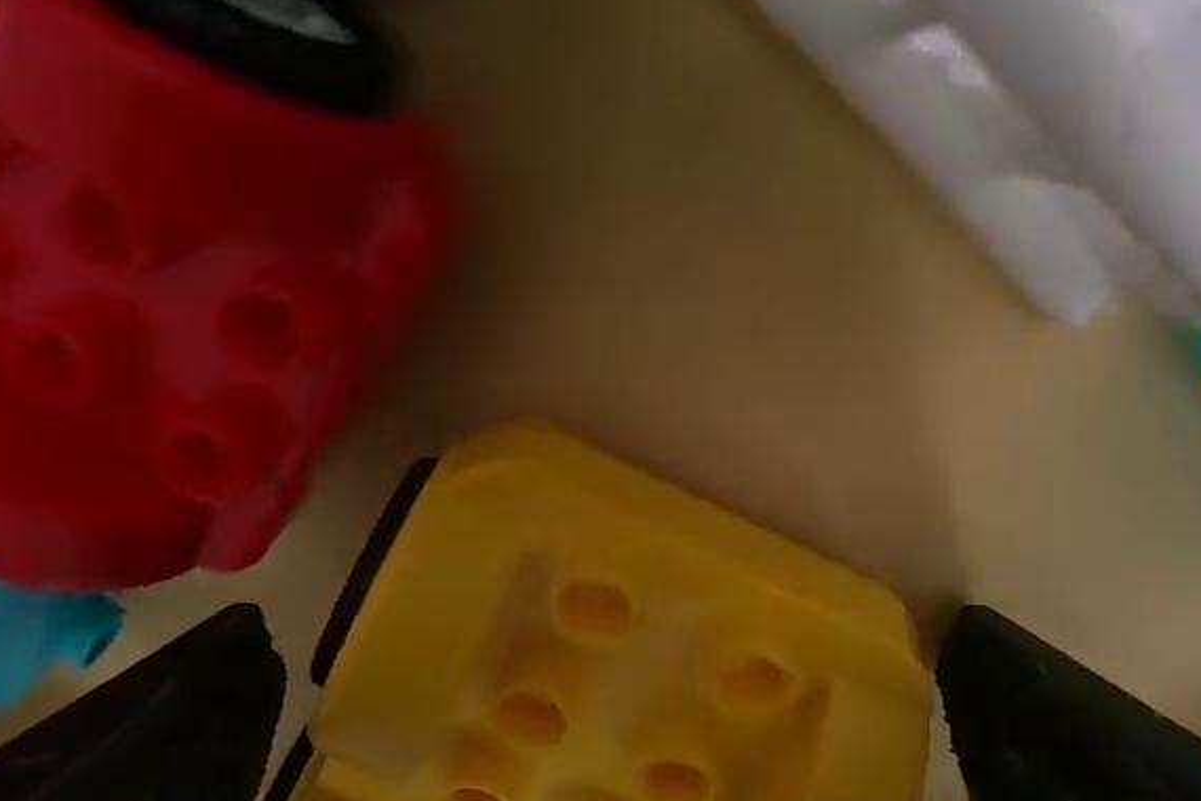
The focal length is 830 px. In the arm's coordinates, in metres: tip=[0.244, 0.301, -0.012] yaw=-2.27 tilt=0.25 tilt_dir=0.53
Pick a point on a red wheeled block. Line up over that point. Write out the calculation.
Red wheeled block: pixel (121, 306)
Spot straight below the gripper: (603, 652)
Gap right in the picture ≈ -0.046 m
Gap up in the picture ≈ 0.042 m
Picture right, in the arm's axes = (cos(yaw), sin(yaw)) = (cos(-2.27), sin(-2.27)) = (-0.644, -0.765)
Picture up, in the arm's axes = (-sin(yaw), cos(yaw)) = (0.765, -0.644)
Move = gap right × picture right + gap up × picture up = -0.046 × (-0.644, -0.765) + 0.042 × (0.765, -0.644) = (0.062, 0.008) m
New position = tip + move = (0.244, 0.301) + (0.062, 0.008) = (0.306, 0.309) m
Length of the move = √(0.062² + 0.008²) = 0.063 m
Lined up before the move (within 0.02 m)? 0.063 ≥ 0.02, so no
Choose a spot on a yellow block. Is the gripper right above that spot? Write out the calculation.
Yellow block: pixel (603, 610)
Spot straight below the gripper: (603, 652)
Gap right in the picture ≈ 0.001 m
Gap up in the picture ≈ 0.013 m
Picture right, in the arm's axes = (cos(yaw), sin(yaw)) = (cos(-2.27), sin(-2.27)) = (-0.644, -0.765)
Picture up, in the arm's axes = (-sin(yaw), cos(yaw)) = (0.765, -0.644)
Move = gap right × picture right + gap up × picture up = 0.001 × (-0.644, -0.765) + 0.013 × (0.765, -0.644) = (0.009, -0.009) m
New position = tip + move = (0.244, 0.301) + (0.009, -0.009) = (0.253, 0.292) m
Length of the move = √(0.009² + (-0.009)²) = 0.013 m
Lined up (within 0.02 m)? 0.013 < 0.02, so yes
